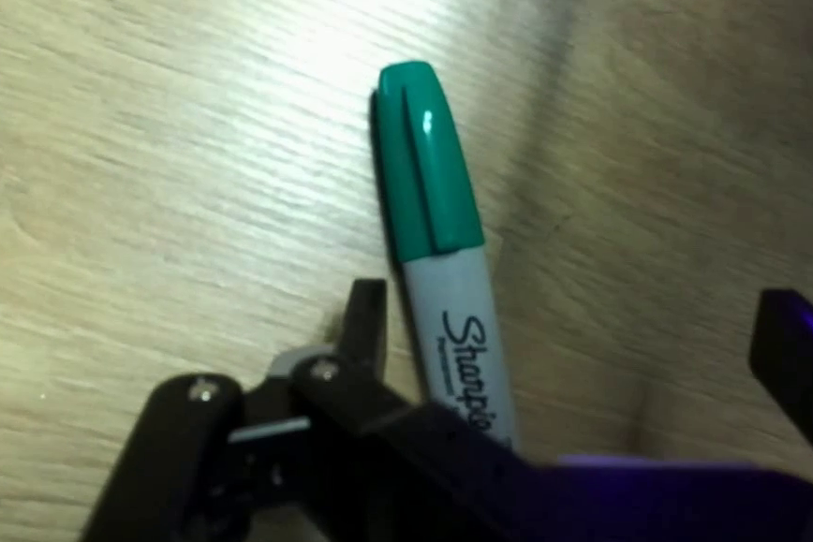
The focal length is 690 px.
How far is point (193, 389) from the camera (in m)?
0.111
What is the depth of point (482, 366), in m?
0.182
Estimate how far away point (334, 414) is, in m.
0.108
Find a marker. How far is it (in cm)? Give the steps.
Pixel: (420, 156)
Edge pixels: (402, 265), (483, 250)
Span in pixels = sqrt((483 - 402)**2 + (265 - 250)**2) = 82 px
Real span ~ 2.3 cm
Distance = focal length * real span / span in pixels = 690 * 2.3 / 82 = 19.4 cm
